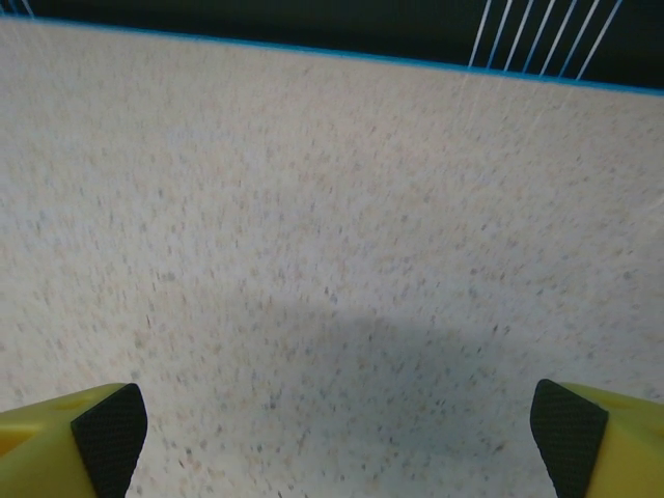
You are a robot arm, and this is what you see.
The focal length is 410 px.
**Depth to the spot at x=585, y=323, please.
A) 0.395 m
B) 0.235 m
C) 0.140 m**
B

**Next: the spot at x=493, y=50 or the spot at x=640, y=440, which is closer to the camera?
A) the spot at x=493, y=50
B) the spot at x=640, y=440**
B

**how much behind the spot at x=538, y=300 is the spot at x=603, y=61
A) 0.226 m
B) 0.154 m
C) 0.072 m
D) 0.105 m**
B

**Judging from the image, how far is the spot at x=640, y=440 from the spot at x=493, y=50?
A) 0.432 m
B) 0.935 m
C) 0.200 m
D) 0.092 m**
A

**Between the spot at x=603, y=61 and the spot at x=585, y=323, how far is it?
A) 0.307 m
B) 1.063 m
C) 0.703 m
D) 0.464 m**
A

